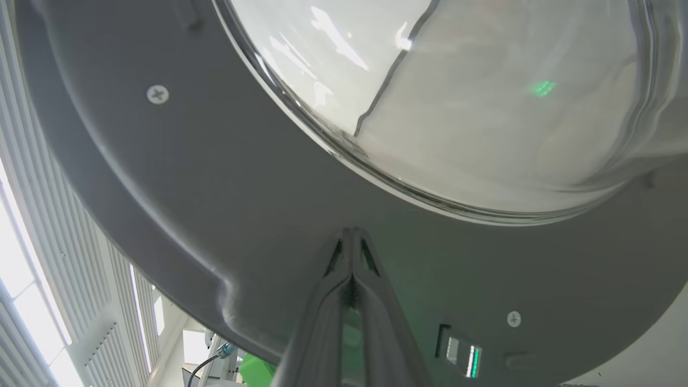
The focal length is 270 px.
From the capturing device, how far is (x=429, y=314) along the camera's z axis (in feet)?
0.34

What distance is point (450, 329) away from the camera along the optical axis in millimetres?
104

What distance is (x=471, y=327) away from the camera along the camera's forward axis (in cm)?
10.4
